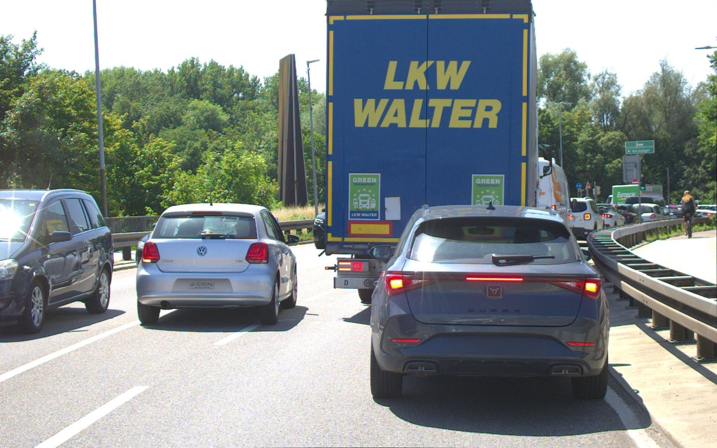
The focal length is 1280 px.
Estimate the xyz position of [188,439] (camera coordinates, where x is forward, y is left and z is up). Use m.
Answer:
(8.03, 1.05, -1.37)

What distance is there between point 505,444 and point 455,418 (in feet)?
3.16

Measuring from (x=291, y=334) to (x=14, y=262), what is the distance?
3145mm

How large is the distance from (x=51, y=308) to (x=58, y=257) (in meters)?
0.58

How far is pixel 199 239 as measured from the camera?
1474 centimetres

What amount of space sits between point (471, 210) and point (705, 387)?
7.16ft

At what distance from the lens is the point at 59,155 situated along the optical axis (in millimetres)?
37056

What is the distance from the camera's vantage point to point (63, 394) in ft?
31.9

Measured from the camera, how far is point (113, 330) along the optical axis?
14.3 meters

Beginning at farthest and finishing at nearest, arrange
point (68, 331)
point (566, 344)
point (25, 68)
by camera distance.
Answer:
point (25, 68), point (68, 331), point (566, 344)

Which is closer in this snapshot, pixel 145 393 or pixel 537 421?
pixel 537 421

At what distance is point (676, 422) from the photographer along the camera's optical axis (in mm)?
8332

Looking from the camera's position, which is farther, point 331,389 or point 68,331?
point 68,331

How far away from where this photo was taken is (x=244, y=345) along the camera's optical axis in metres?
13.0

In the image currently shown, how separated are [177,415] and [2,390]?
1.83 metres

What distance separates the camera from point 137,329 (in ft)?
47.7

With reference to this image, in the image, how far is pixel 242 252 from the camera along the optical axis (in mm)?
14693

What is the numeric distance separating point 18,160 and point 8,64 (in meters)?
3.91

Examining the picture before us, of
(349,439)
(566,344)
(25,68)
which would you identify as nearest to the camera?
(349,439)

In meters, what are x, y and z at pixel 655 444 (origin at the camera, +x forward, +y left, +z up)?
(7.80, -1.82, -1.37)

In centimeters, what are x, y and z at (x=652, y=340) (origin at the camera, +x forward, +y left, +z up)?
(1256, -291, -118)

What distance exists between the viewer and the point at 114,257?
583 inches

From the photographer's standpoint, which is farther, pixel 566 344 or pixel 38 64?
pixel 38 64
